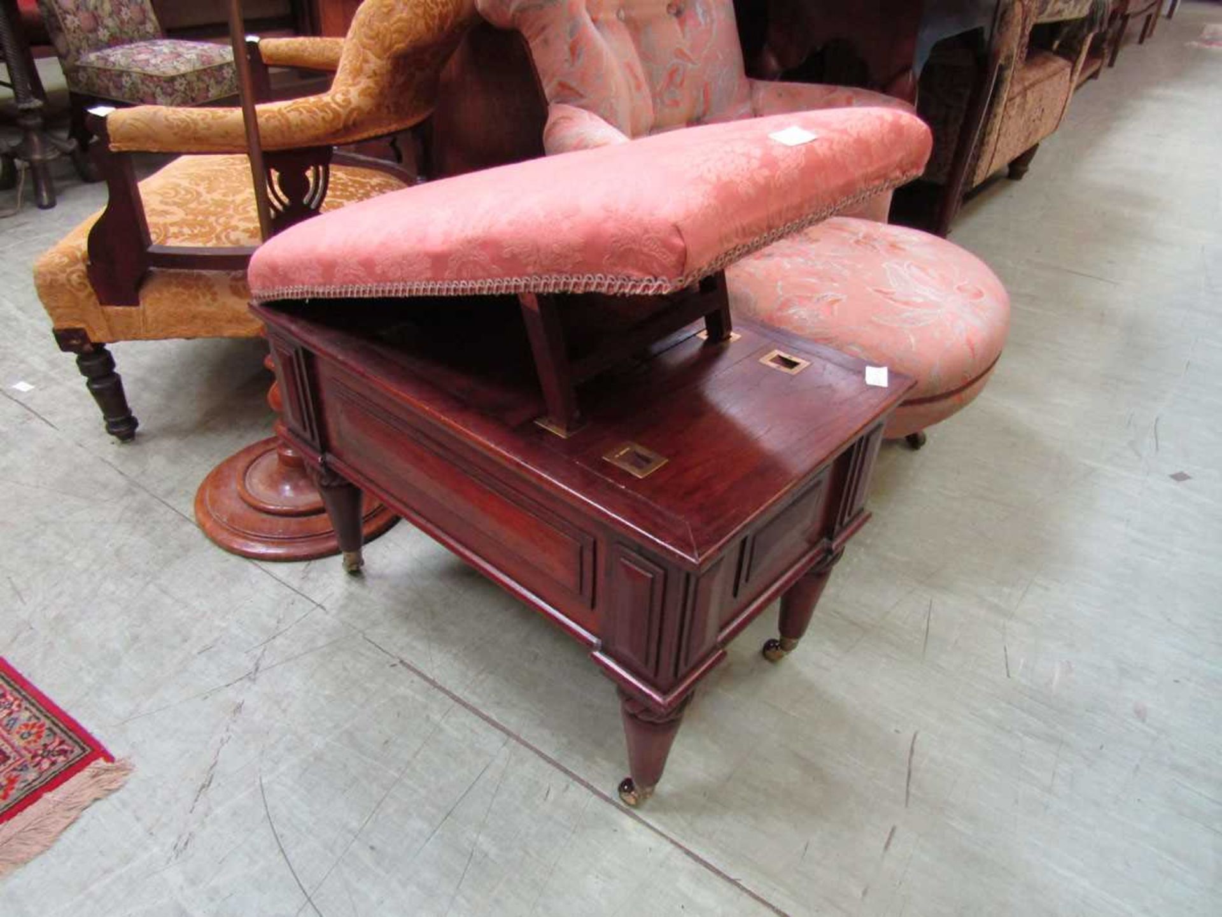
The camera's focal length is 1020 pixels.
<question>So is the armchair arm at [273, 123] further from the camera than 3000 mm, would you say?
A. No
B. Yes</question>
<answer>A.</answer>
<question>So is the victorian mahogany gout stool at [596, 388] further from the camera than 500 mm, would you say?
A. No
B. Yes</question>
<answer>B.</answer>
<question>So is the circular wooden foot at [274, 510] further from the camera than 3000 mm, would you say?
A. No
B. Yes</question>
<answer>A.</answer>
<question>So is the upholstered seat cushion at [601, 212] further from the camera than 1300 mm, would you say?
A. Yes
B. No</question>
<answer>B.</answer>
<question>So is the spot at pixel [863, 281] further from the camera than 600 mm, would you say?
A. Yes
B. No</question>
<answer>A.</answer>
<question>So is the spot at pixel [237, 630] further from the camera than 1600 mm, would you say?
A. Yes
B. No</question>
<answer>B.</answer>
